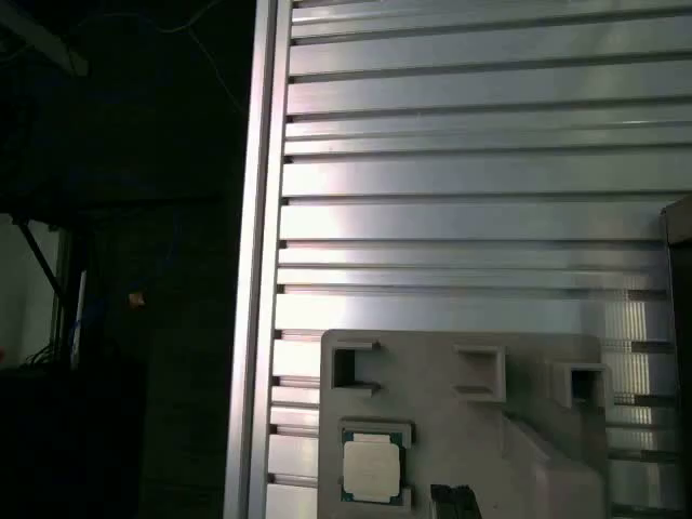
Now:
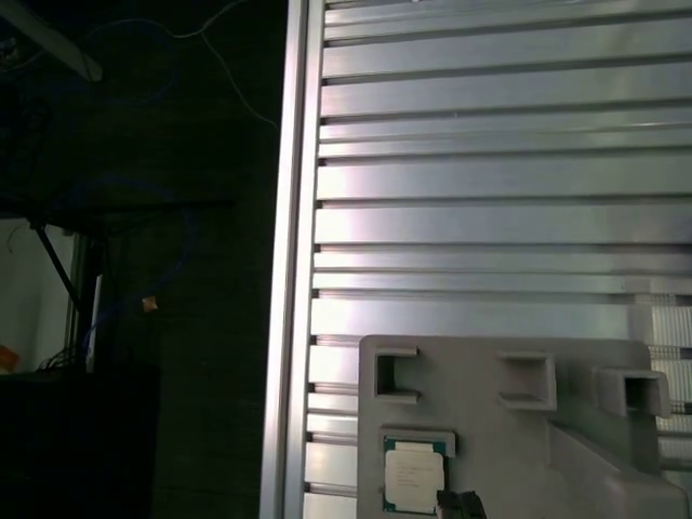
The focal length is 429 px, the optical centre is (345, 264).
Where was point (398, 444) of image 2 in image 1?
[356, 436]
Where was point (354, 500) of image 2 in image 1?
[314, 490]
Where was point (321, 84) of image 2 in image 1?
[288, 82]
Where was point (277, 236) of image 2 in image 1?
[243, 232]
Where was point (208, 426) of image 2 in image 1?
[193, 421]
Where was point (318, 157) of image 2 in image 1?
[284, 154]
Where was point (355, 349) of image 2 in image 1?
[317, 343]
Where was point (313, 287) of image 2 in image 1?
[277, 282]
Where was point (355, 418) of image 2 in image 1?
[317, 411]
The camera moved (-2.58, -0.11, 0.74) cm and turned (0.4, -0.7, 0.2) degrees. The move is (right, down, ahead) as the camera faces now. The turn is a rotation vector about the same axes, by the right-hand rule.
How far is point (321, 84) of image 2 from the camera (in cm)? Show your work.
Same point in image 1: (288, 82)
Lens distortion: small
Corrected for the turn = (288, 82) rotated by (-0.4, 0.7, -0.2) degrees = (293, 86)
Shift in x = 293 - 321 = -28 px
Pixels from centre = 293 - 345 = -52 px
Depth = (focal length · move right - pixels from centre · move ahead) / shift = (429 · (-2.58) - (-52) · 0.74) / (-28) = (-1106.82 - (-38.48)) / (-28) = -1068.34 / (-28) = 38.2 cm
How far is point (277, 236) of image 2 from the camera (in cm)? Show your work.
Same point in image 1: (243, 232)
Lens distortion: small
Corrected for the turn = (243, 232) rotated by (-0.4, 0.7, -0.2) degrees = (248, 235)
Shift in x = 248 - 277 = -29 px
Pixels from centre = 248 - 345 = -97 px
Depth = (focal length · move right - pixels from centre · move ahead) / shift = (429 · (-2.58) - (-97) · 0.74) / (-29) = (-1106.82 - (-71.78)) / (-29) = -1035.04 / (-29) = 35.7 cm
